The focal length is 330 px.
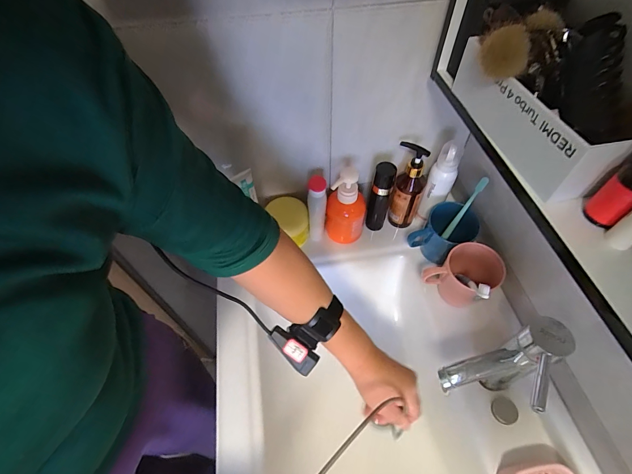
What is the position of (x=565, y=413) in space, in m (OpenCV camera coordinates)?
(0.328, 0.231, 0.434)

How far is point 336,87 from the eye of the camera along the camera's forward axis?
1.798ft

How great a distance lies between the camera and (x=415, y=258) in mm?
633

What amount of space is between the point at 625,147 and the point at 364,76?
0.357 m

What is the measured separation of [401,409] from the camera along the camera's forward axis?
0.425 meters

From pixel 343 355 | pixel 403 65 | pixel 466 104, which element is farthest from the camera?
pixel 403 65

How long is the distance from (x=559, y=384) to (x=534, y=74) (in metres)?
0.390

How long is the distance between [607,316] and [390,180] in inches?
14.38

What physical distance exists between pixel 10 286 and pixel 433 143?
56.9 cm

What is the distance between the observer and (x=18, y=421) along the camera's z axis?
17.2 centimetres

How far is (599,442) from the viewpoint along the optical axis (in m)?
0.401

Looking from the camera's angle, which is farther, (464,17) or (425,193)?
(425,193)

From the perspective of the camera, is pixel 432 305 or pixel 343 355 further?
pixel 432 305

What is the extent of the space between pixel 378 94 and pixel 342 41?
10.4 centimetres

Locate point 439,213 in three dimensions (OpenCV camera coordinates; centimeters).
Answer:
(22.4, -4.2, 60.0)

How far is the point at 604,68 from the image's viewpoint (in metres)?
0.268

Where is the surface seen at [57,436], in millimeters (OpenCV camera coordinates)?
(-154, 119, 198)

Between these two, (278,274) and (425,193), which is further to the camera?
(425,193)

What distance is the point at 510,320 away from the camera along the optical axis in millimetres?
526

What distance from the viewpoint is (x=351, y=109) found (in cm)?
57.6

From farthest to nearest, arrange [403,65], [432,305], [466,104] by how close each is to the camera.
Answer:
[432,305], [403,65], [466,104]

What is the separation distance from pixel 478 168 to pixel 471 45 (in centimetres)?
26.6

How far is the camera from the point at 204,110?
1.721 ft
